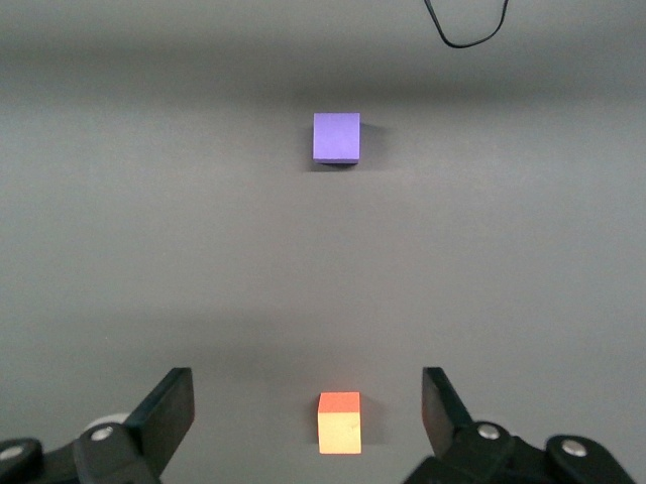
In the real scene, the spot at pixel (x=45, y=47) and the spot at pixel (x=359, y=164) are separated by 51.0 centimetres, point to point.
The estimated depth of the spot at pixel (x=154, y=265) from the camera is 61.2 centimetres.
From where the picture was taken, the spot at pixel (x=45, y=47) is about 58.9 centimetres away.
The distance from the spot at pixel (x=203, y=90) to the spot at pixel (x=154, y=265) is 27.9 centimetres.
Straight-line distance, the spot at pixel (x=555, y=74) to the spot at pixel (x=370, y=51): 26.4 centimetres.
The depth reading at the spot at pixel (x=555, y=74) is 54.9 centimetres.
